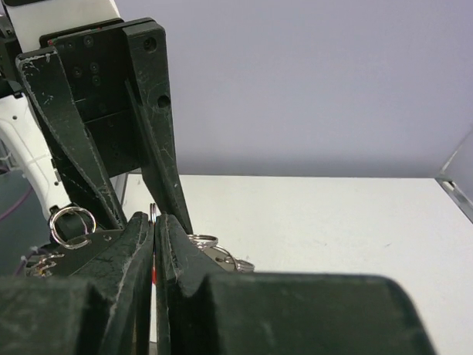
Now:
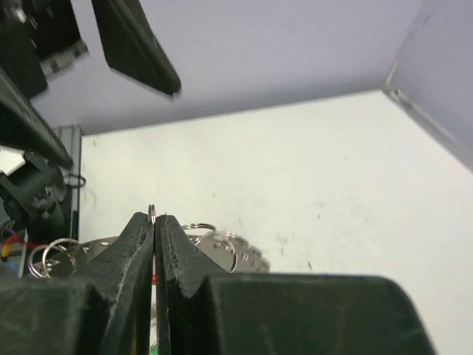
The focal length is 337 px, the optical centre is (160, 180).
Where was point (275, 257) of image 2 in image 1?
hidden
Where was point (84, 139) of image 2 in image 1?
[129, 176]
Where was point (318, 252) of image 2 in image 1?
hidden
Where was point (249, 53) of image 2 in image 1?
[303, 122]
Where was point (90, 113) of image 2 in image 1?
hidden
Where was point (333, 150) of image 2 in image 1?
[376, 233]
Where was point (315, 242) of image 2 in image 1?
hidden
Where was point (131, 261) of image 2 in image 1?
on the gripper
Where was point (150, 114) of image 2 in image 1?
[197, 162]
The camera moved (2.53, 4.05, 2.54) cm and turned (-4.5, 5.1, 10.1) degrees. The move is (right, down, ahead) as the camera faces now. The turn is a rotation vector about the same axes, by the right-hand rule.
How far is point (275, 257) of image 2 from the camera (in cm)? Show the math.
Same point in image 1: hidden, so can't triangulate
Depth ≈ 50.7 cm
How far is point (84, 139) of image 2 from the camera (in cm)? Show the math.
Same point in image 1: (129, 176)
Lens distortion: small
Corrected for the turn = (129, 176) rotated by (4.5, -5.1, -10.1) degrees = (96, 158)
Disparity in y = 158 − 139 = 19 px
Pixels from centre = 158 − 180 = -22 px
Depth = (focal length × move down − pixels from centre × move ahead) / disparity = (337 × 4.05 − (-22) × 2.54) / 19 = (1364.85 − (-55.88)) / 19 = 1420.73 / 19 = 74.8 cm
